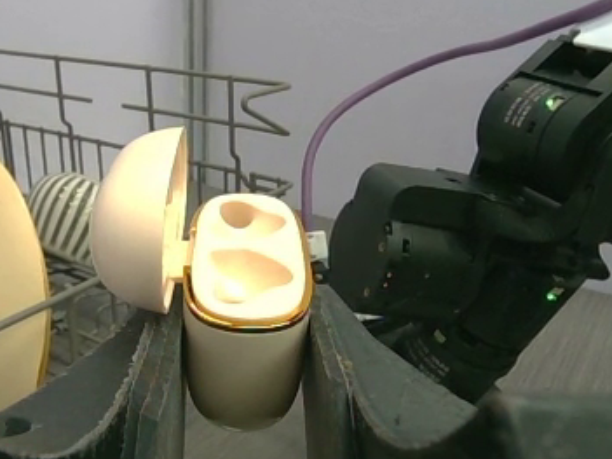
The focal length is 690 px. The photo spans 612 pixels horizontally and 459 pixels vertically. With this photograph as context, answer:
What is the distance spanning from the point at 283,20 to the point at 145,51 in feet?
0.658

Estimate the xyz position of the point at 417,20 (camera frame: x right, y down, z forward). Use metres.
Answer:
(0.135, -0.255, 0.836)

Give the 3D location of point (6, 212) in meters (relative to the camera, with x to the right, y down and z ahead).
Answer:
(-0.165, -0.010, 0.367)

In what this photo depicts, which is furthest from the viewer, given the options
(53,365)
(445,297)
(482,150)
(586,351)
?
(586,351)

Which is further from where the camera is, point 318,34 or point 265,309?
point 318,34

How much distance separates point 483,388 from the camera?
0.369m

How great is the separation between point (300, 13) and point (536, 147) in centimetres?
66.2

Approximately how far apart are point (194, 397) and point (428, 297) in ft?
0.667

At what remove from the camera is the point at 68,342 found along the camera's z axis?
57.5cm

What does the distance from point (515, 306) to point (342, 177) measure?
0.623 meters

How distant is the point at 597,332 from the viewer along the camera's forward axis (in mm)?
693

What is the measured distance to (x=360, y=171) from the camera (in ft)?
3.056

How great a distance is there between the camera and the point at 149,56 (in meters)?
0.964

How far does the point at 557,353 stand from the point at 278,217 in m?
0.580

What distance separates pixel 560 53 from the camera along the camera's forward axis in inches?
13.35

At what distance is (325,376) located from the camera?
94 mm

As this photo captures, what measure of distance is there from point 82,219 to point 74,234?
0.015 meters

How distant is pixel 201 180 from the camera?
105.9 centimetres

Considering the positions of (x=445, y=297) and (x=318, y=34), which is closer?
(x=445, y=297)

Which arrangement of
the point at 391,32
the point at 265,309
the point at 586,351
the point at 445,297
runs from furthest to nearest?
the point at 391,32, the point at 586,351, the point at 445,297, the point at 265,309

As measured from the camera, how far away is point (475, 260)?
31.9 centimetres

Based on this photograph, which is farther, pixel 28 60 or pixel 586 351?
pixel 28 60

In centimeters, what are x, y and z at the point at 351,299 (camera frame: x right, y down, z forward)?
(2.0, 3.1, 31.4)
